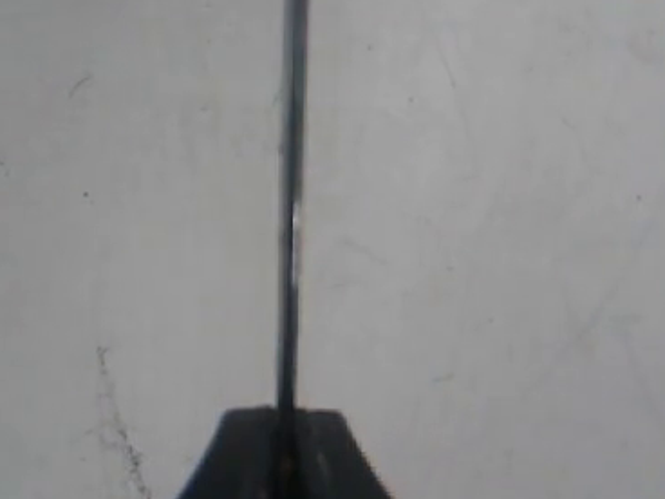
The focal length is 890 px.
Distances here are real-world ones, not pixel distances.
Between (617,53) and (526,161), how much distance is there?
28 millimetres

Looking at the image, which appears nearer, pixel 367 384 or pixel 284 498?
pixel 284 498

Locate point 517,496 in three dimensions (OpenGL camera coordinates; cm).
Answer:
(4.1, -5.4, -20.0)

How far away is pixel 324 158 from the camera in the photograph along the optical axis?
19.4 centimetres

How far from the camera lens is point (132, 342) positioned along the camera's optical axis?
0.204 m

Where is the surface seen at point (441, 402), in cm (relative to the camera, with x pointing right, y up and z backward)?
(2.4, -3.4, -19.9)

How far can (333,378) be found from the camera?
200mm

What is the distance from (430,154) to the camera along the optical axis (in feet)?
0.629

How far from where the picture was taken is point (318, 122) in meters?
0.193

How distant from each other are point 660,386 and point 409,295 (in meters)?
0.055

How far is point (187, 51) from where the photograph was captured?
19.3 centimetres

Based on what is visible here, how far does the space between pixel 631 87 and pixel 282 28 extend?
7.3 cm

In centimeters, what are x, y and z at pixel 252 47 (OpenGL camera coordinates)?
(-1.7, 4.4, -19.2)

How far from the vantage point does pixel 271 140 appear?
19.4 cm

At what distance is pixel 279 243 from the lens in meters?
0.197

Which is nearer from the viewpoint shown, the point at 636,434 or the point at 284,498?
the point at 284,498

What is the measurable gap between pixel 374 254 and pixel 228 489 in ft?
0.354

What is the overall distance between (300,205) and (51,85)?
0.062 metres

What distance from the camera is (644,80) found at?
186 mm

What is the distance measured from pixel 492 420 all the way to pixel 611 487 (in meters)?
0.029

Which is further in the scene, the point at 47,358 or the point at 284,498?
the point at 47,358
